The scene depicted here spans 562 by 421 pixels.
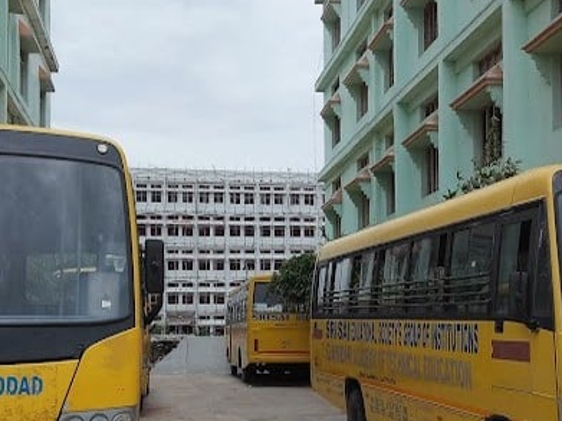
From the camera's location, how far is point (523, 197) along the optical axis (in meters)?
7.18

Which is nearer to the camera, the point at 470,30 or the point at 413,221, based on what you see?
the point at 413,221

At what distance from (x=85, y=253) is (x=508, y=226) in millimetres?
3545

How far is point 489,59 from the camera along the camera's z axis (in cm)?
2102

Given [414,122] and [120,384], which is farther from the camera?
[414,122]

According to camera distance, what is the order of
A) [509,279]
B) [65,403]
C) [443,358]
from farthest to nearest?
[443,358] > [509,279] > [65,403]

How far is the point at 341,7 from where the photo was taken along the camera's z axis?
37.7 m

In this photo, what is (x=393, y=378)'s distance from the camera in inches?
397

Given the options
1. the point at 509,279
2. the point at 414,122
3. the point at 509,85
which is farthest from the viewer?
the point at 414,122

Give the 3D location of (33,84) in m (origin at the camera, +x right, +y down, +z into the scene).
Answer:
(-8.07, -4.12, 29.90)

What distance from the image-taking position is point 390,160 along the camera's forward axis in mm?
28985

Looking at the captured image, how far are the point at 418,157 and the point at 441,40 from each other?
470cm

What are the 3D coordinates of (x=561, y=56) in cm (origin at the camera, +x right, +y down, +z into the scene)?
(531, -291, 1703)

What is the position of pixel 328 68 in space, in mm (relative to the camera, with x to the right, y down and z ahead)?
(2112, -6277, 40097)

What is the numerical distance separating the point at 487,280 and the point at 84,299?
365 centimetres

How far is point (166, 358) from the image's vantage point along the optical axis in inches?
1525

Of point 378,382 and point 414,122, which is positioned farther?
point 414,122

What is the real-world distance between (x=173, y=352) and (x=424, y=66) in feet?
74.9

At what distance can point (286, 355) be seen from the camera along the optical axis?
23358 millimetres

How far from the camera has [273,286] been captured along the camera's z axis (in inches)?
939

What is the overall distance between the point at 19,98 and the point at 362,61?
41.2 feet

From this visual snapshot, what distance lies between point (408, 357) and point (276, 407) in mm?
8836

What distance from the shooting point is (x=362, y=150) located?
34.2m
